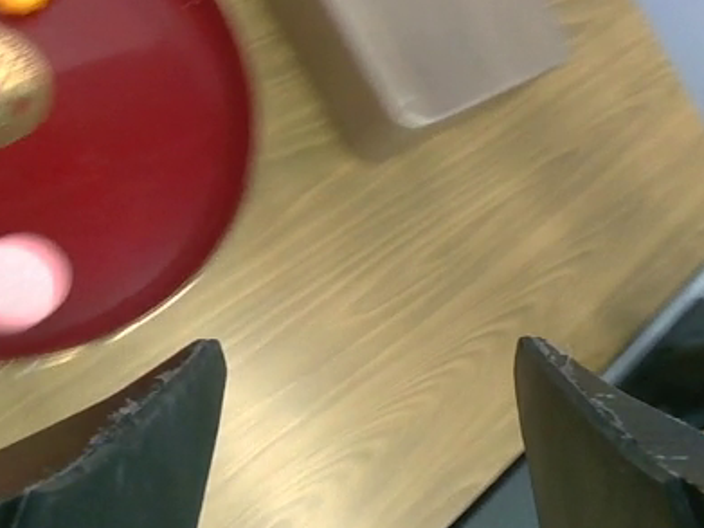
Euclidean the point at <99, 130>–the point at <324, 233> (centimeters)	14.5
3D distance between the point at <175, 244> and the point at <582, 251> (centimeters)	32.8
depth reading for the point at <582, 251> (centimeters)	56.1
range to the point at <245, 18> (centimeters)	46.5
